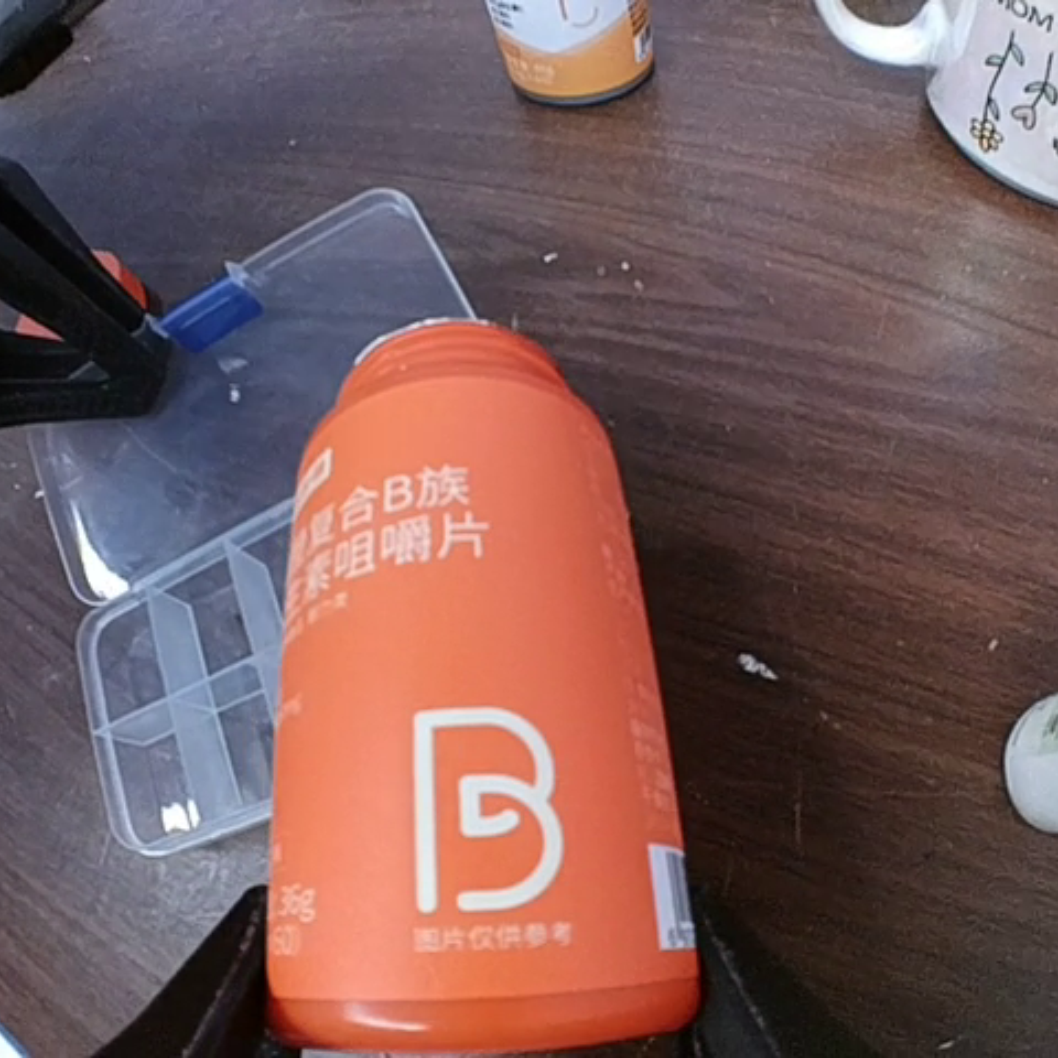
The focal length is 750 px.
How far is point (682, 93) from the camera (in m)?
0.217
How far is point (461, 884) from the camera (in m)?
0.065
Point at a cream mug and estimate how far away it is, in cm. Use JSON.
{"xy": [1043, 87], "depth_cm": 13.1}
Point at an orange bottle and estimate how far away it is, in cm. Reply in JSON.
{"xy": [481, 893], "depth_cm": 6.4}
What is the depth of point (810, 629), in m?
0.146
